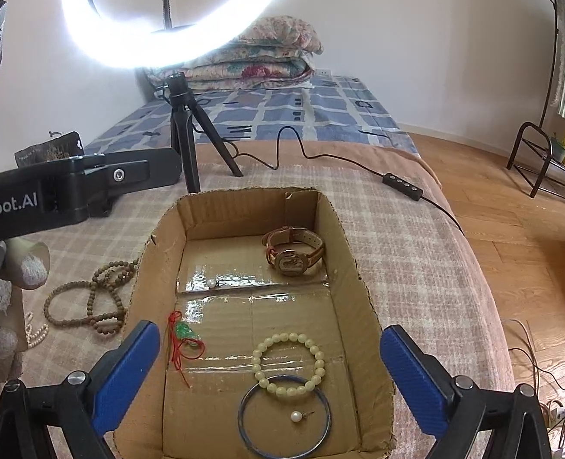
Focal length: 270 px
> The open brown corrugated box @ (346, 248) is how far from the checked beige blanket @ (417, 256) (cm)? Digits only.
12.6
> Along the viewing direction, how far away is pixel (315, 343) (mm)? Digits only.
214
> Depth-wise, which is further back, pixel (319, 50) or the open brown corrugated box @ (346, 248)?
pixel (319, 50)
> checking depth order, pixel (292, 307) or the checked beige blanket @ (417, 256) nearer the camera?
pixel (292, 307)
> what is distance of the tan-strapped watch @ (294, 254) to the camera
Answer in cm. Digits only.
25.3
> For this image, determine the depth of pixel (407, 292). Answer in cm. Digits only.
25.1
